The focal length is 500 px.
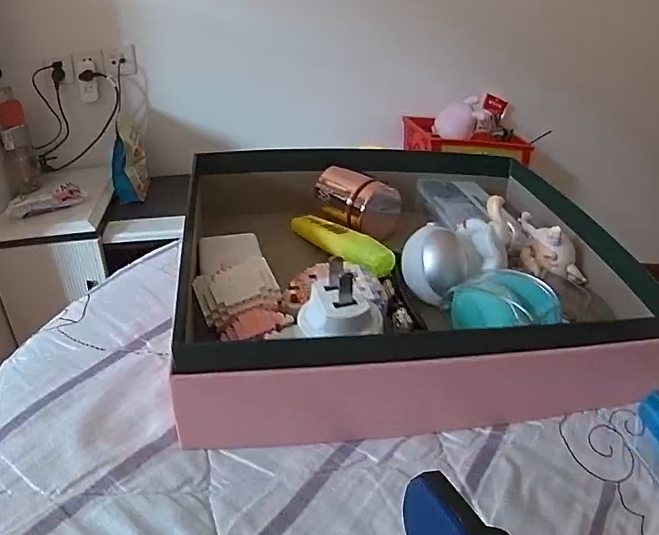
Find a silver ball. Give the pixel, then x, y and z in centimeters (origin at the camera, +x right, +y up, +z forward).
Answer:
[440,257], at (6.6, 0.7, 29.2)

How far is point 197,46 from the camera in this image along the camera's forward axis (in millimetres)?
1198

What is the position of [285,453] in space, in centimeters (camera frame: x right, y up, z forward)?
(-1.7, -8.2, 20.8)

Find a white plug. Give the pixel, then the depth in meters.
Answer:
(339, 306), 0.211 meters

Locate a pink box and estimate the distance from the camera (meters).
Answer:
[424,394], 0.212 meters

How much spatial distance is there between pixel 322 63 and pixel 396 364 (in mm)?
1245

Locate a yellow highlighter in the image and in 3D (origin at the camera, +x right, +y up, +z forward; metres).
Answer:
(343, 233), at (0.010, 0.023, 0.333)

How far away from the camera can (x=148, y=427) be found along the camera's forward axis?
21.0cm

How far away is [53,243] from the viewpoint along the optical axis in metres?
0.97

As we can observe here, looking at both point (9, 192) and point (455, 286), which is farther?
point (9, 192)

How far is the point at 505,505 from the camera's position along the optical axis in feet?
0.63

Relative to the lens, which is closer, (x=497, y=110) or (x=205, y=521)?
(x=205, y=521)

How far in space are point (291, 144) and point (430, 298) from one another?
1.17m

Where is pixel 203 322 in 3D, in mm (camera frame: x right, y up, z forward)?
(-65, -28, 252)

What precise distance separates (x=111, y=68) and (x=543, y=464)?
4.339 ft

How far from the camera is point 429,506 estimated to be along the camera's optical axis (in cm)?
10.0

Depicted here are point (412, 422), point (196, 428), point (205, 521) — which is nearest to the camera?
point (205, 521)

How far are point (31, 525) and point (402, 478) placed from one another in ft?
0.52

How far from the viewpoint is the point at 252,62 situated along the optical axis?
1253 mm

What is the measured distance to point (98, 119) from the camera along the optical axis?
3.955 feet

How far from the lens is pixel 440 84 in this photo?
54.52 inches
